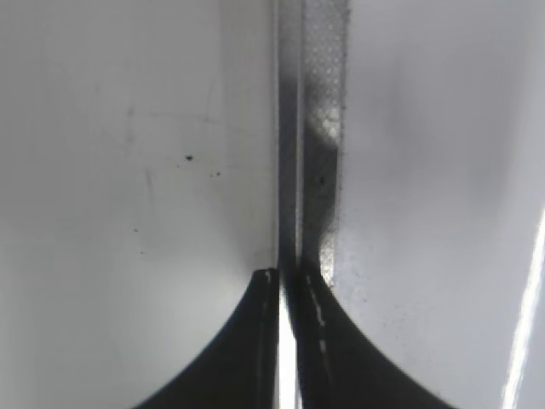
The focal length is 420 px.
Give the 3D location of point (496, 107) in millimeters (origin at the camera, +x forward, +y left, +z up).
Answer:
(110, -58, 22)

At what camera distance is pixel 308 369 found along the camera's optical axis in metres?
0.08

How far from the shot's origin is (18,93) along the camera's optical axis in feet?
0.36

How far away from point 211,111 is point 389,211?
0.06 meters

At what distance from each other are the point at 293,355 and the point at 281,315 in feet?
0.06

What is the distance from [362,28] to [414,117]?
26mm

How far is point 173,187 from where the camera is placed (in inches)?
4.65

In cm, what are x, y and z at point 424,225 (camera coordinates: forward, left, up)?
(12.1, -4.4, -1.0)

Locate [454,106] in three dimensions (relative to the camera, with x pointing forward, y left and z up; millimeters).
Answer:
(110, -47, 22)

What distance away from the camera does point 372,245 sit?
123 mm

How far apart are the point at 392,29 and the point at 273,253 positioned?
0.07 m

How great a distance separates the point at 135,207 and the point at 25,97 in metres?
0.04

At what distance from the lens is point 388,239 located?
122mm

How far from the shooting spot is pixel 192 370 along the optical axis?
7.2 cm

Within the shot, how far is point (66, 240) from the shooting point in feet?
0.41

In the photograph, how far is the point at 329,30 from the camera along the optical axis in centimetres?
10.3

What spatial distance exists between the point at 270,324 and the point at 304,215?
39 mm

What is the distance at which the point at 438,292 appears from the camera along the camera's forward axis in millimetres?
128
